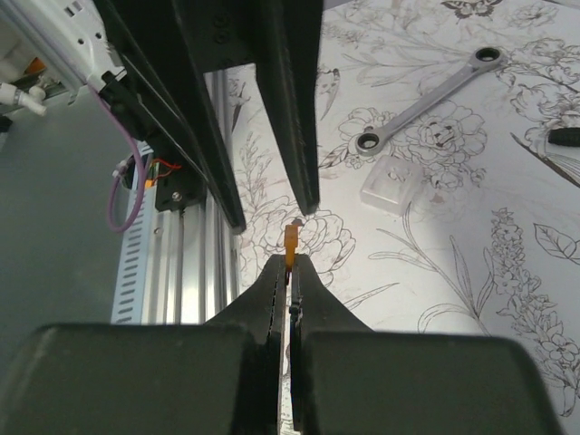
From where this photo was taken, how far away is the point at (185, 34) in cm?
10.7

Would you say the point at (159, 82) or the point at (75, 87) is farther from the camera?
point at (75, 87)

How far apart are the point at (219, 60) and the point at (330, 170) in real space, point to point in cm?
29.1

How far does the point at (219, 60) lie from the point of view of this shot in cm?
16.0

